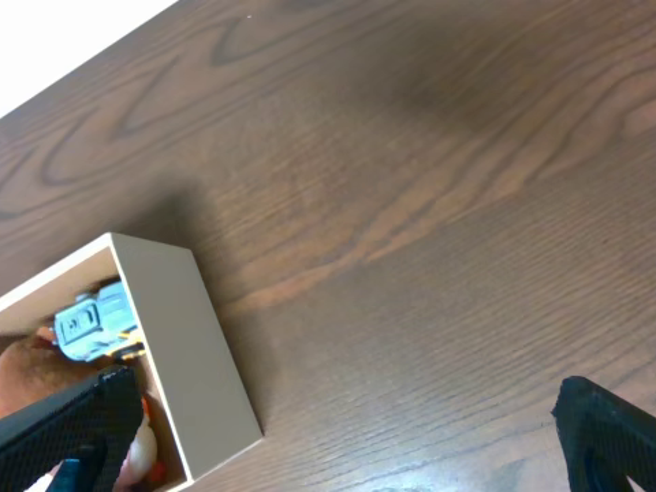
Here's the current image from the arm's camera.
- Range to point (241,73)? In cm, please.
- 44.1 cm
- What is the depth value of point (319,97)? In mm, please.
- 411 mm
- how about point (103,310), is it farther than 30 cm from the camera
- yes
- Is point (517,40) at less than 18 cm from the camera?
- no
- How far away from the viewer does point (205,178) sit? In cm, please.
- 43.5 cm
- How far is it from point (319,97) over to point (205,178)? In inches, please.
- 5.3 in
